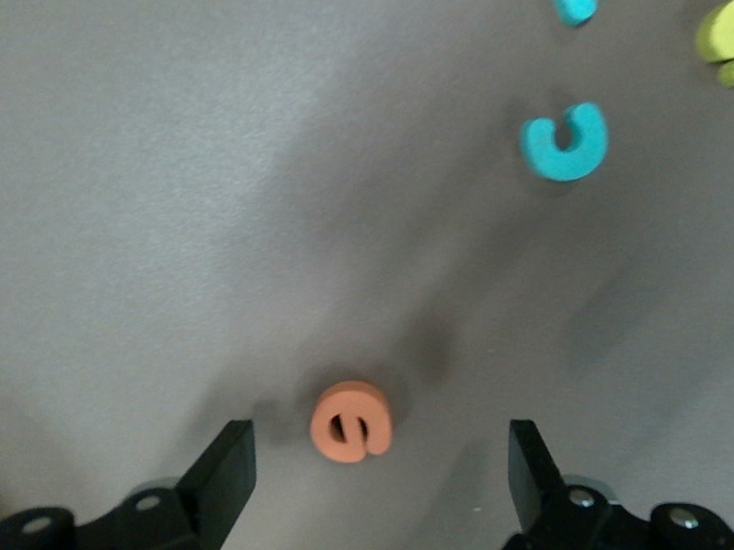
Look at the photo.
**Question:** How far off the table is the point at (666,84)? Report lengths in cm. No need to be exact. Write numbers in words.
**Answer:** Zero centimetres.

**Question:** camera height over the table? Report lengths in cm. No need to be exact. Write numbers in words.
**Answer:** Fifteen centimetres.

